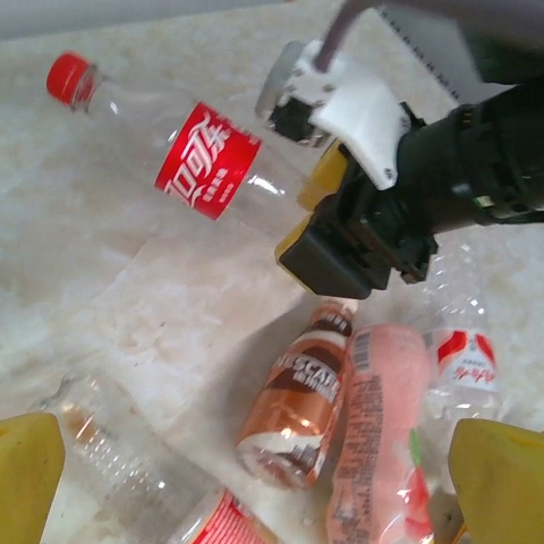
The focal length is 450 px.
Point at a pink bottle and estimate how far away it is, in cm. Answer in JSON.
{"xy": [370, 504], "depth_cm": 27.8}
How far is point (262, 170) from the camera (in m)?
0.260
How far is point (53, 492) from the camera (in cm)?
9.3
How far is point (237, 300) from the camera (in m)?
0.381
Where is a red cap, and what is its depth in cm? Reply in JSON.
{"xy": [70, 67], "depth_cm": 24.2}
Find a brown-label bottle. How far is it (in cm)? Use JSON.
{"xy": [281, 448], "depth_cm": 27.4}
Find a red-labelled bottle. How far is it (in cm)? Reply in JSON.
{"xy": [176, 144], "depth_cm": 24.3}
